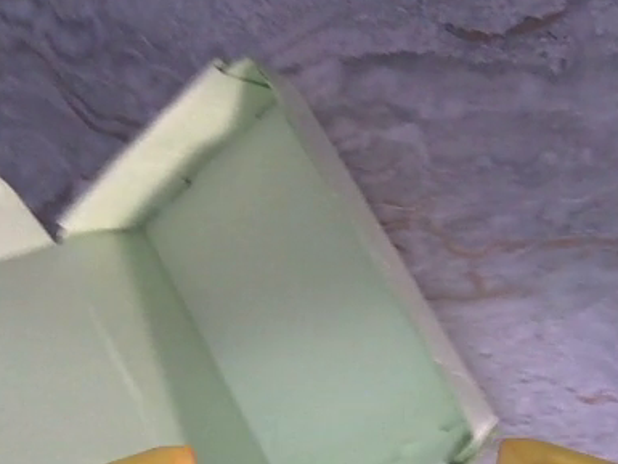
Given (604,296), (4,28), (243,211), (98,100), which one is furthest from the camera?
(4,28)

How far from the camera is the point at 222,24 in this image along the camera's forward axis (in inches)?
10.40

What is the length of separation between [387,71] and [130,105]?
0.127 m

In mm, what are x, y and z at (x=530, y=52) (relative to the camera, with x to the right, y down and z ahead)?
(73, -59, 203)

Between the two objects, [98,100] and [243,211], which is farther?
[98,100]

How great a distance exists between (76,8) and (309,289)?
182 mm

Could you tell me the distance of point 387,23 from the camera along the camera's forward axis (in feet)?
0.746

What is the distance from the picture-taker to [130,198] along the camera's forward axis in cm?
26.4

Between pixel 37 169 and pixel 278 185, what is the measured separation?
14.5cm

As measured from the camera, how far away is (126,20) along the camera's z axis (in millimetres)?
291

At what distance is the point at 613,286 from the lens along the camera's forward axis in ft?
0.632

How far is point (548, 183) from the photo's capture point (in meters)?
0.202

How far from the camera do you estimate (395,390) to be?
23.1 cm

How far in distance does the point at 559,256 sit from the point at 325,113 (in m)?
0.101

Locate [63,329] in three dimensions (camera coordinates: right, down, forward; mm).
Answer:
(-92, 37, 238)

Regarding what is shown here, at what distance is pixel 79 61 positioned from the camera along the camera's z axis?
1.008 feet

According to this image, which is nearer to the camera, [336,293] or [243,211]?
[336,293]

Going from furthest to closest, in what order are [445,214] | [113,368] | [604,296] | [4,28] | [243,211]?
1. [4,28]
2. [243,211]
3. [113,368]
4. [445,214]
5. [604,296]

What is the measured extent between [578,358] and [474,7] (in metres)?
0.123

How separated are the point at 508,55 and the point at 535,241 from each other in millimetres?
63

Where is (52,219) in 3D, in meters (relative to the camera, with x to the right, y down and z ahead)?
(-0.129, -0.006, 0.321)

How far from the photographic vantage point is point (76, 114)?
309mm

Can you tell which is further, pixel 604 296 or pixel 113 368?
pixel 113 368
